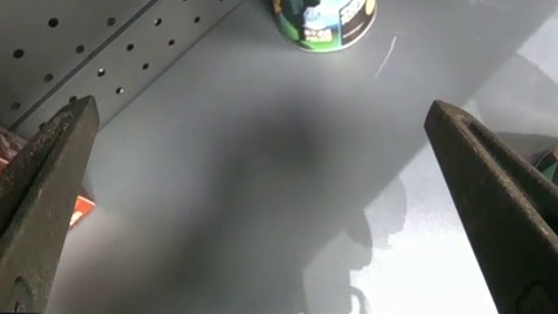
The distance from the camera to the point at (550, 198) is 0.09 m.
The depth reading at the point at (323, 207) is 0.25 m.
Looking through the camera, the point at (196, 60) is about 0.29 m away.
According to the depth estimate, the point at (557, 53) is 0.26 m from the camera.
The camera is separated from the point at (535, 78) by 0.26 m.
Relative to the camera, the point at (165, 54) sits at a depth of 0.29 m.
